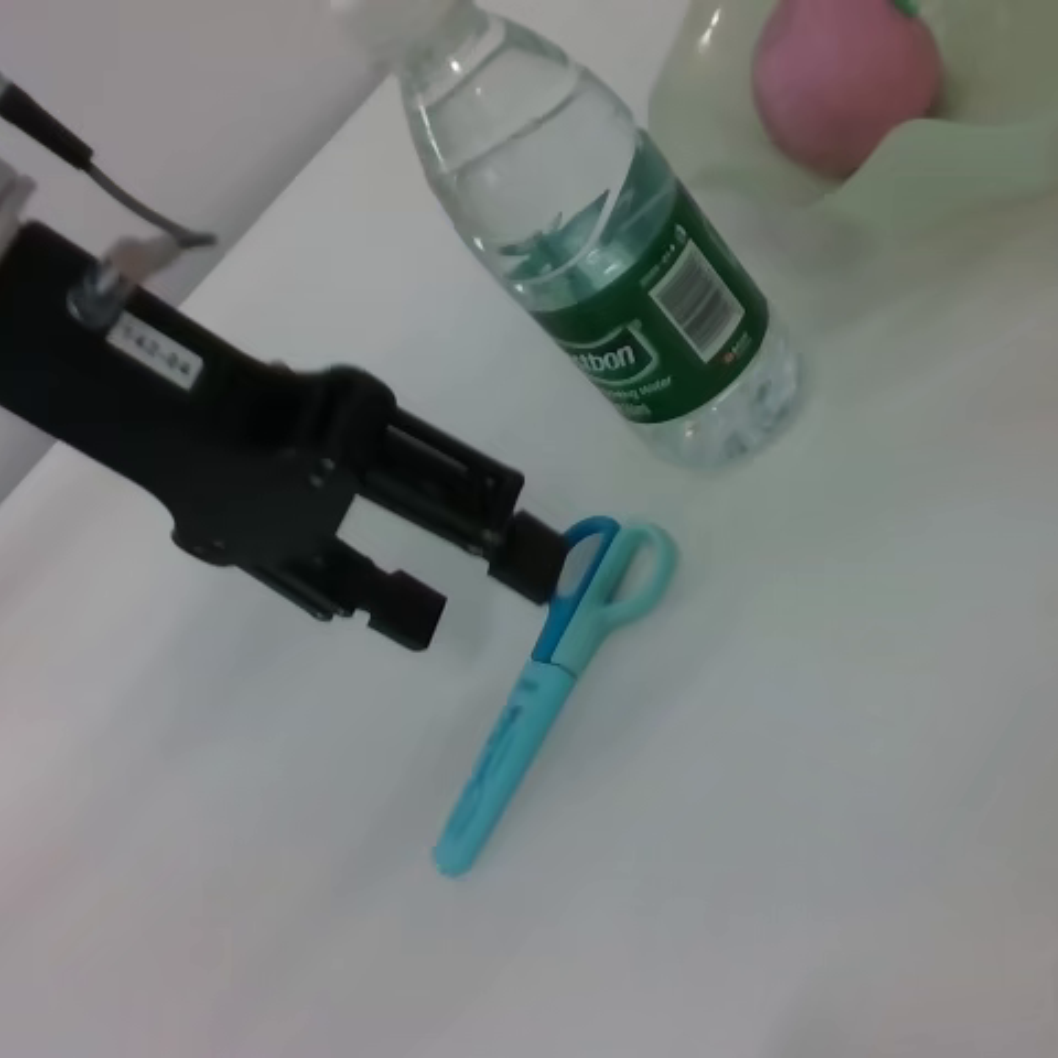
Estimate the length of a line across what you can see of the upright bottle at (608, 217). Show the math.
Physical size ~ 5.6 cm
Edge pixels: (509, 292), (672, 170)
Apparent size = sqrt((672 - 509)**2 + (292 - 170)**2) = 204 px
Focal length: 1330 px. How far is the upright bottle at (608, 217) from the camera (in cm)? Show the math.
Distance = focal length * physical size / apparent size = 1330 * 5.6 / 204 = 36.5 cm
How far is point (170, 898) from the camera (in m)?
0.465
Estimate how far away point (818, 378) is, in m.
0.426
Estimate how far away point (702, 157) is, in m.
0.464
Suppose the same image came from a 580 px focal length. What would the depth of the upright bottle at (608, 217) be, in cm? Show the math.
Distance = focal length * physical size / apparent size = 580 * 5.6 / 204 = 15.9 cm
